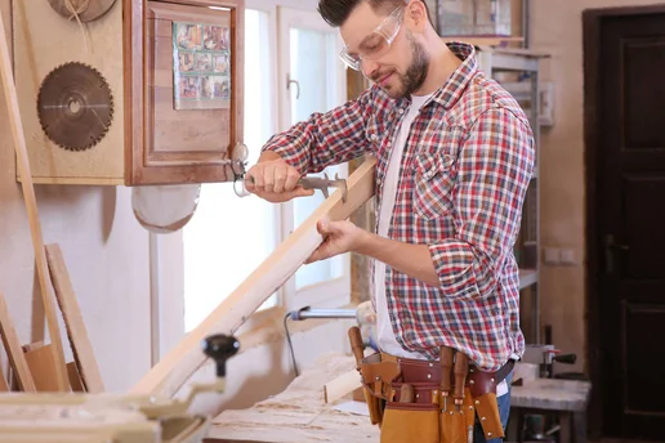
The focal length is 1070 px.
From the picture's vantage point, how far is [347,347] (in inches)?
197

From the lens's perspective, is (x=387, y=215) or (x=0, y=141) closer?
(x=387, y=215)

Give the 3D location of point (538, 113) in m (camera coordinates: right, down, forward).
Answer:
(1.13, -0.59, 5.87)

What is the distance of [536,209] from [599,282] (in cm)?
77

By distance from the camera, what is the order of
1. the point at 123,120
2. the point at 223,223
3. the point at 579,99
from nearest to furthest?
the point at 123,120, the point at 223,223, the point at 579,99

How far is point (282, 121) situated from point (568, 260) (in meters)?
2.56

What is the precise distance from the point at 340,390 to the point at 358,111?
1.43 metres

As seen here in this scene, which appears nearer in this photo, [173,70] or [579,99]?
[173,70]

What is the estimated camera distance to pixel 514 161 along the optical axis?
6.91 ft

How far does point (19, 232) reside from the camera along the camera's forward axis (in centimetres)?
290

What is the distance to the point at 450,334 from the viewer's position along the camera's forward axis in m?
2.21

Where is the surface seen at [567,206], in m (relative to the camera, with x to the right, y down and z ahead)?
(1.39, -0.09, 6.34)

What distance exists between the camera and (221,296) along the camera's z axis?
14.0 feet

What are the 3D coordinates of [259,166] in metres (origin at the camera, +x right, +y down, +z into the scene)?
(-0.16, -0.12, 2.35)

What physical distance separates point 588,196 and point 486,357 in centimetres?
426

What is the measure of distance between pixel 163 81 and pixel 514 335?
3.89ft

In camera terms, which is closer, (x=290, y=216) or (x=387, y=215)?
(x=387, y=215)

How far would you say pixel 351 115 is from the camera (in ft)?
8.14

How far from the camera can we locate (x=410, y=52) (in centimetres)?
226

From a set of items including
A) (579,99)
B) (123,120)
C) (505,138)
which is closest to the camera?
(505,138)

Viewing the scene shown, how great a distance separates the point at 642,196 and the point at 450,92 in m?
4.28

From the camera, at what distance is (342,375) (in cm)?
383

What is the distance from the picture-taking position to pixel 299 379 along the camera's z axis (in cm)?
408
